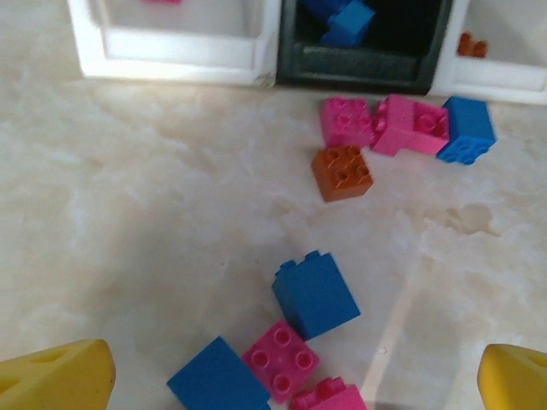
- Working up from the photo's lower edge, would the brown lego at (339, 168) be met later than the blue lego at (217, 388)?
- Yes
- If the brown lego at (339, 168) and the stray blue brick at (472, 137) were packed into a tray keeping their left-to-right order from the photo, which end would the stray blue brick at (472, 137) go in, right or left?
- Right
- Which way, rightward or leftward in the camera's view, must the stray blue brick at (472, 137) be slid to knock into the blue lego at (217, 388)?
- Leftward
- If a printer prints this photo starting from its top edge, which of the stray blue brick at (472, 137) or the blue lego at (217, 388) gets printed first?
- The stray blue brick
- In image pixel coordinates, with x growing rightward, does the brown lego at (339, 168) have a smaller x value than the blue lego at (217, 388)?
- No
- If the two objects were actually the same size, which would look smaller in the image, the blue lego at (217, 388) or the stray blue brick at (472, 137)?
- The stray blue brick
